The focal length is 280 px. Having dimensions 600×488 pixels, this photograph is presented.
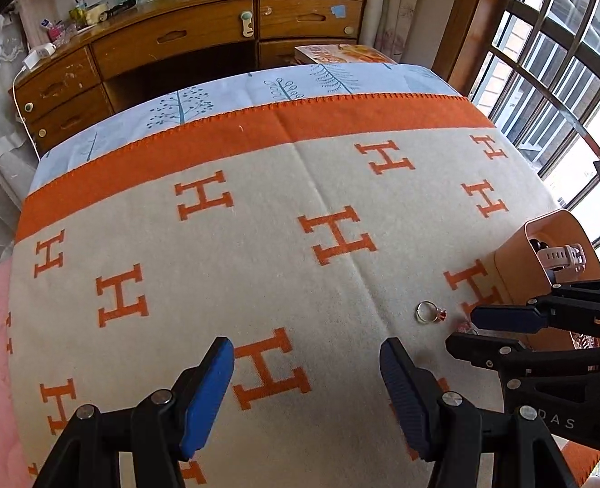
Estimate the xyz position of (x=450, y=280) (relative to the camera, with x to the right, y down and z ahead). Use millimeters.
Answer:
(117, 26, 194)

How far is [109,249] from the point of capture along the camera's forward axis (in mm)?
195

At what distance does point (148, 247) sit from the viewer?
19.7 cm

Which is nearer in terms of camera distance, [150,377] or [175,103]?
[150,377]

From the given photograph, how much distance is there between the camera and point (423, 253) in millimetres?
204

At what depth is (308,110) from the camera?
0.945 feet

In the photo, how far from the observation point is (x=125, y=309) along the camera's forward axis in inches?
6.75

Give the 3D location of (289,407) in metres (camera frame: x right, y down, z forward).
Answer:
(-0.006, 0.098, 0.147)

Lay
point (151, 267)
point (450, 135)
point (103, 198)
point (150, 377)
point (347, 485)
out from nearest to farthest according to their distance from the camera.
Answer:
point (347, 485), point (150, 377), point (151, 267), point (103, 198), point (450, 135)

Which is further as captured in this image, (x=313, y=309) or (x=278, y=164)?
(x=278, y=164)

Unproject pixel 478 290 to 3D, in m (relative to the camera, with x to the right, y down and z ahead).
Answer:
(0.144, 0.034, 0.190)

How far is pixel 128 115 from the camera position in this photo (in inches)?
11.66

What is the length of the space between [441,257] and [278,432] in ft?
0.57

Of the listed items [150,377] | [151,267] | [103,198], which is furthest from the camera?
[103,198]

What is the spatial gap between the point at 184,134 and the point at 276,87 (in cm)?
13.4

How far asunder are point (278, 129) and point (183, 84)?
2.421 feet

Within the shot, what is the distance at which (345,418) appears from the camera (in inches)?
5.68

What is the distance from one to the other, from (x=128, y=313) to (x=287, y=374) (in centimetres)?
12.3

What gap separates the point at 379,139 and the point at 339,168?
6.8 cm

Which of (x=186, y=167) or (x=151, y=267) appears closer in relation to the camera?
(x=151, y=267)

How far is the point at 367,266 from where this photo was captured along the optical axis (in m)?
0.20

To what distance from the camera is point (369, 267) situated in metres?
0.20

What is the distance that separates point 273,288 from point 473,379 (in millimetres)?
161
